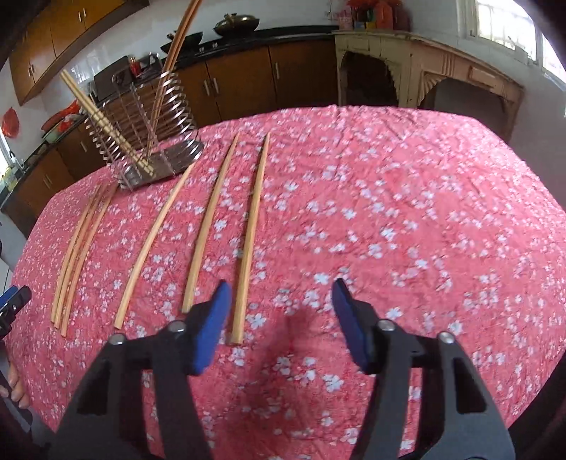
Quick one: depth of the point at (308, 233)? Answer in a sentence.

It's 17.1 centimetres away.

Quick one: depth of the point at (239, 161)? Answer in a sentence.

It's 25.1 centimetres away.

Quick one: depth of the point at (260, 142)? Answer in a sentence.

It's 27.5 centimetres away.

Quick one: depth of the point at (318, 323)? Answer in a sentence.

It's 12.6 centimetres away.

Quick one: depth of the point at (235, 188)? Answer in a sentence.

It's 21.9 centimetres away.

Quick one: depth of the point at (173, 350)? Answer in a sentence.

It's 6.2 centimetres away.

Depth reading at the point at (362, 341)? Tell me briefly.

Roughly 7.1 centimetres.

